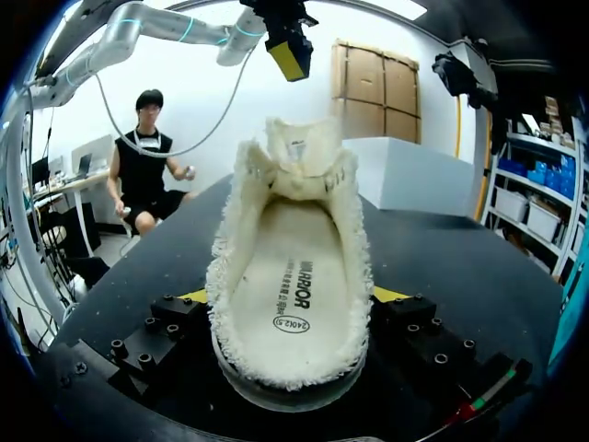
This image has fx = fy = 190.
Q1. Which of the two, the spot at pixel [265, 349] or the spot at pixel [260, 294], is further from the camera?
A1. spot at pixel [260, 294]

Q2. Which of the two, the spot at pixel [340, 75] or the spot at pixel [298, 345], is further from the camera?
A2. spot at pixel [340, 75]

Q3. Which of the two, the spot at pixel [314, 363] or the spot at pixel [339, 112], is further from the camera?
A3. spot at pixel [339, 112]

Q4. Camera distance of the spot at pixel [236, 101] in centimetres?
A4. 129.6

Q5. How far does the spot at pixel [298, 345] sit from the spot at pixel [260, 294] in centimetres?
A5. 3.9

